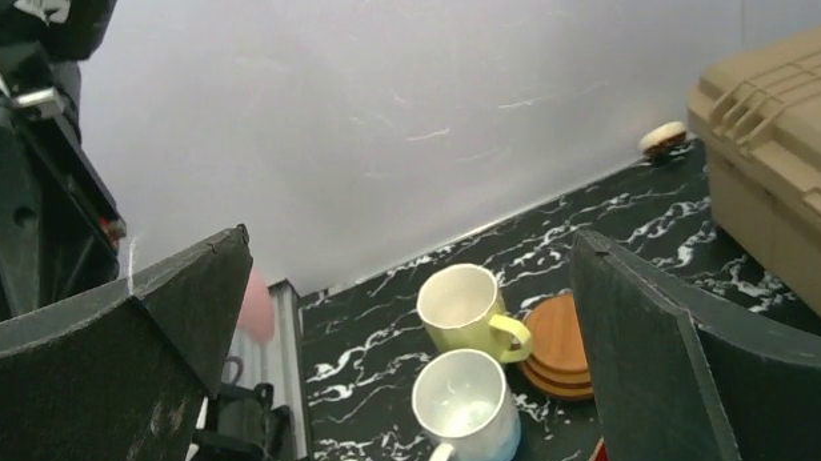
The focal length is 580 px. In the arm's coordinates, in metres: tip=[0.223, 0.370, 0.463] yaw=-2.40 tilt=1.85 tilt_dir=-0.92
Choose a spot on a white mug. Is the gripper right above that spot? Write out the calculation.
White mug: at (464, 407)
Going straight down, the gripper lands: below the picture
Error right in the picture ≈ -0.072 m
Error up in the picture ≈ 0.214 m
Picture right, in the arm's axes = (cos(yaw), sin(yaw)) = (cos(-2.40), sin(-2.40)) = (-0.737, -0.675)
Picture up, in the arm's axes = (-sin(yaw), cos(yaw)) = (0.675, -0.737)
Move = error right × picture right + error up × picture up = -0.072 × (-0.737, -0.675) + 0.214 × (0.675, -0.737) = (0.198, -0.109) m
Goal = tip + move = (0.223, 0.370) + (0.198, -0.109) = (0.421, 0.261) m
Distance to move = √(0.198² + (-0.109)²) = 0.226 m
Lined up (within 0.02 m)? 0.226 ≥ 0.02, so no
